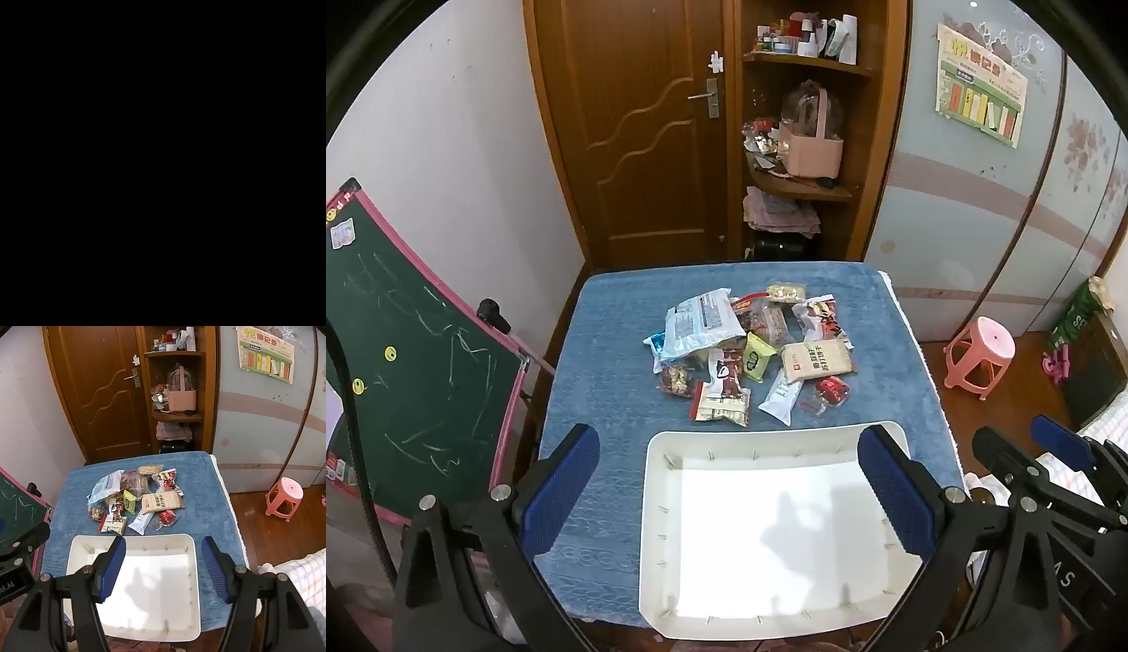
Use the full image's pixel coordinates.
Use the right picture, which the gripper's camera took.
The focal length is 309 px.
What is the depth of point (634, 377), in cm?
42.9
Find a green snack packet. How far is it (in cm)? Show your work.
Position in the image: (759, 362)
Edges: (745, 374), (763, 341)
Apparent span = √((763 − 745)² + (374 − 341)²) = 38 px
Real span ≈ 5.1 cm
Distance from the camera = focal length × real span / apparent span = 309 × 5.1 / 38 = 41.5 cm
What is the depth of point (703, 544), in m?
0.287
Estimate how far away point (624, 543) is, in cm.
29.1
